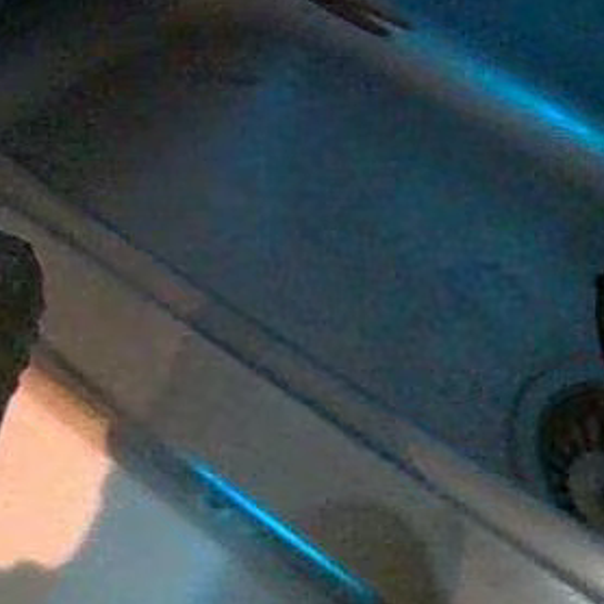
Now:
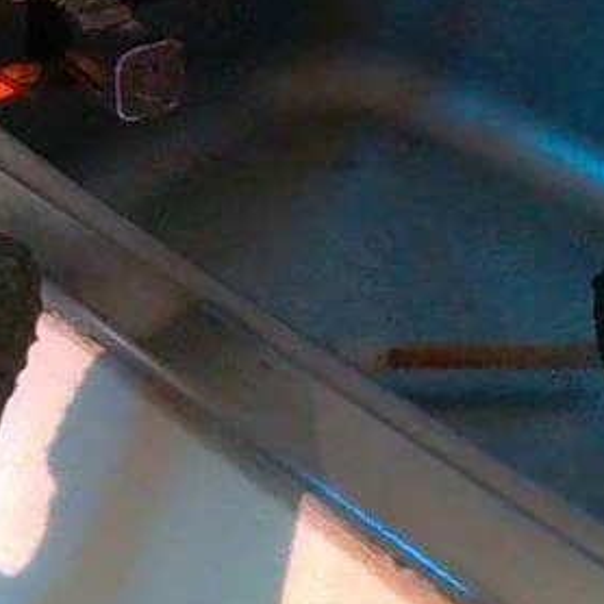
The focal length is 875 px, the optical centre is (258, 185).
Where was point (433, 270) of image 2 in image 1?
[332, 191]
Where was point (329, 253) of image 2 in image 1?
[224, 172]
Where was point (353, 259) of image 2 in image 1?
[249, 179]
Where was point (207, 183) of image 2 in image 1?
[96, 97]
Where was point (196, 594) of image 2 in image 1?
out of view
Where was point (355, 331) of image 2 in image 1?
[248, 253]
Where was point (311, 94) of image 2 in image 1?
[211, 5]
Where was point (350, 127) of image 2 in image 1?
[252, 40]
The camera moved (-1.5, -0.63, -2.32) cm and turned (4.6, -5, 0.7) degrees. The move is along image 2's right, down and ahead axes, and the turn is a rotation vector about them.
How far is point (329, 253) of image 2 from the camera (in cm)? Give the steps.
Same point in image 1: (224, 172)
Lens distortion: small
Without the rotation = (224, 172) rotated by (-4.6, 5, -0.7) degrees = (301, 242)
Shift in x = 301 - 329 = -28 px
Pixels from centre = 301 - 258 = 43 px
Depth = (focal length × move right - pixels from centre × move ahead) / shift = (875 × (-1.5) - 43 × (-2.32)) / (-28) = (-1312.5 - (-99.76)) / (-28) = -1212.74 / (-28) = 43.3 cm
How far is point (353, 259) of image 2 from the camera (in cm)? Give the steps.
Same point in image 1: (249, 179)
Lens distortion: small
Without the rotation = (249, 179) rotated by (-4.6, 5, -0.7) degrees = (326, 249)
Shift in x = 326 - 353 = -27 px
Pixels from centre = 326 - 258 = 68 px
Depth = (focal length × move right - pixels from centre × move ahead) / shift = (875 × (-1.5) - 68 × (-2.32)) / (-27) = (-1312.5 - (-157.76)) / (-27) = -1154.74 / (-27) = 42.8 cm
